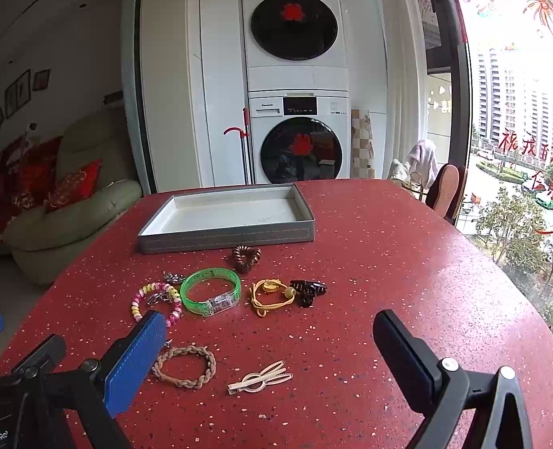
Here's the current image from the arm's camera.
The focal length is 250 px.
How far is the spot at column 182, row 298 from me, looking through this camera? Roughly is fine.
=> 259 mm
How far is the spot at column 389, row 296 from me, looking through this camera? Roughly is fine.
=> 262 mm
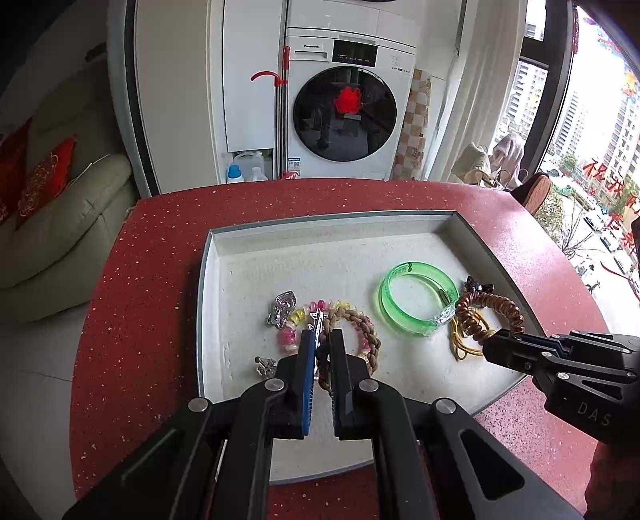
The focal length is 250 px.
How far is the spot at column 191, row 180 from me, looking through this camera? Roughly is fine.
=> 792 mm
How far is the spot at column 369, row 83 from me, looking through this camera? Roughly is fine.
=> 849 mm
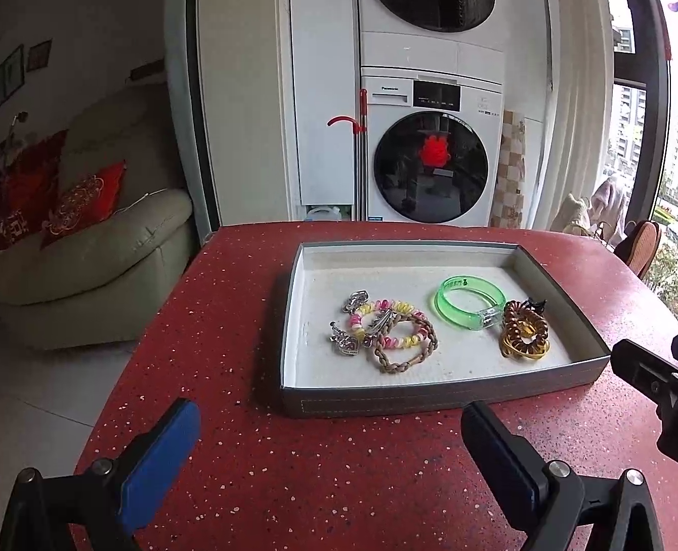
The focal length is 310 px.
How far is the spot at column 364, row 191 from me, looking through this camera? Roughly is fine.
=> 1153 mm
How far is the spot at column 211, row 498 from me, looking through this camera? Roughly is fine.
=> 150 mm
